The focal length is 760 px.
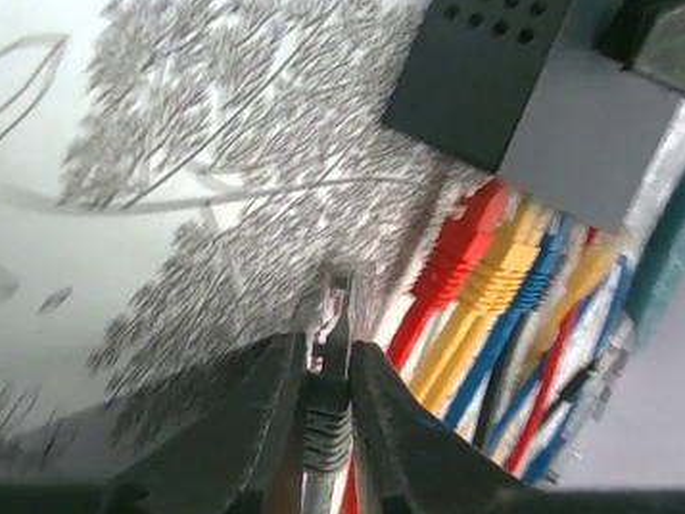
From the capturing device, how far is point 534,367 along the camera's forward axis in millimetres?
363

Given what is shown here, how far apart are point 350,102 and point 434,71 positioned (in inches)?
0.68

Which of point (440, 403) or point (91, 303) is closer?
point (91, 303)

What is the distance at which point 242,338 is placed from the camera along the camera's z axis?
0.442 feet

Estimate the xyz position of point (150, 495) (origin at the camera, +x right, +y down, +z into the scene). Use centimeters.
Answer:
(-1.8, 2.3, 7.2)

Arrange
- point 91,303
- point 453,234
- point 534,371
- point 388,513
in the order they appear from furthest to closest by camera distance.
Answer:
point 534,371 > point 453,234 > point 91,303 > point 388,513

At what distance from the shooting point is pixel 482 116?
13.2 cm

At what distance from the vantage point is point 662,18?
0.14 metres

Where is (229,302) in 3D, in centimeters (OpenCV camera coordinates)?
(-1.9, 0.8, 12.6)

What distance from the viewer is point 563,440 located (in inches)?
25.42

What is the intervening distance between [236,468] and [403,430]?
0.076ft

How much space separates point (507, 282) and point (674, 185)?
0.41 meters

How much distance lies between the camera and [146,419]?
121 mm

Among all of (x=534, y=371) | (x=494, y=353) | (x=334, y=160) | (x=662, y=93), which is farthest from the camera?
(x=534, y=371)

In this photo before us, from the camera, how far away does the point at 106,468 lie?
0.385ft

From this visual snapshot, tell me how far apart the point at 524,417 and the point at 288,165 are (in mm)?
275

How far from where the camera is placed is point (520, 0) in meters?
0.13

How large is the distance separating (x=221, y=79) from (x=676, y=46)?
9.4cm

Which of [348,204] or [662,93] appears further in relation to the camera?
[662,93]

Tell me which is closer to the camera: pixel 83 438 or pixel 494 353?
pixel 83 438

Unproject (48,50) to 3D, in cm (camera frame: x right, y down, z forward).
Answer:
(-3.0, -2.1, 7.7)

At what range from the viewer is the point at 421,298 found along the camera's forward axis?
0.18 metres

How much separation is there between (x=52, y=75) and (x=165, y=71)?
1.6 centimetres
